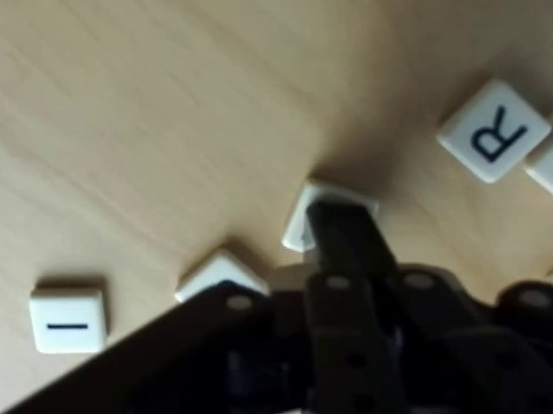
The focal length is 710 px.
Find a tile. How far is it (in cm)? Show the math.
Pixel: (494, 130)
Edge pixels: (462, 162), (524, 100)
Size in pixels = √((524 − 462)² + (162 − 100)²) = 88 px
True size ≈ 1.9 cm
Distance = focal length × true size / size in pixels = 710 × 1.9 / 88 = 15.3 cm
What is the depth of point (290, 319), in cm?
12.5
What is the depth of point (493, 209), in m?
0.172
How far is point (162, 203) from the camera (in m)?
0.172
